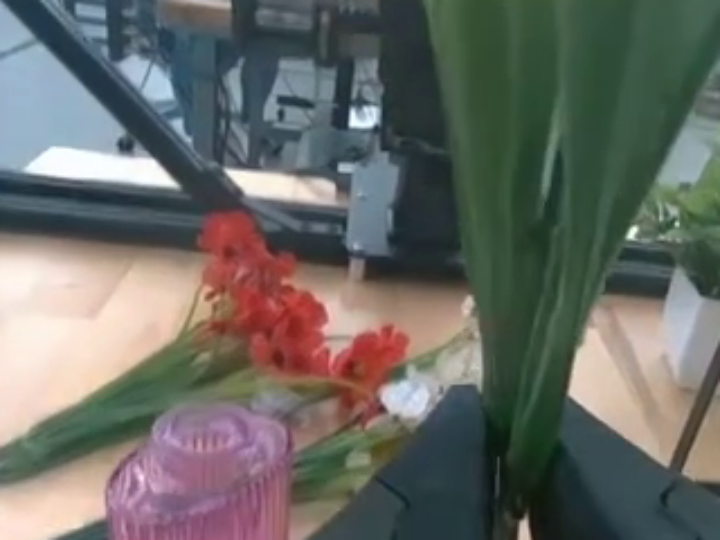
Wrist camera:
**Question:** Would you say the point at (x=412, y=417) or the point at (x=568, y=338) is farther from the camera?
**Answer:** The point at (x=412, y=417).

**Question:** Find the real distance, not the image one, between the point at (x=462, y=410) and the point at (x=412, y=417). Report lengths in millimetres.
**Answer:** 258 mm.

**Question:** Which one is deeper in the image, the point at (x=363, y=446) or the point at (x=334, y=228)?
**Answer:** The point at (x=334, y=228).

**Question:** closer one? the point at (x=122, y=482) / the point at (x=358, y=50)
**Answer:** The point at (x=122, y=482).

**Question:** Guess how far the point at (x=462, y=410) is from the lens. Report lengths in millimetres.
**Answer:** 92 mm.

**Question:** Give an estimate of the distance between the point at (x=568, y=338) and the point at (x=122, y=482). Report lengths in millimetres.
**Answer:** 194 mm.

**Question:** Give me the direct distance from the point at (x=358, y=50) to the point at (x=334, y=228). Report lengths in millimetres.
**Answer:** 268 mm.

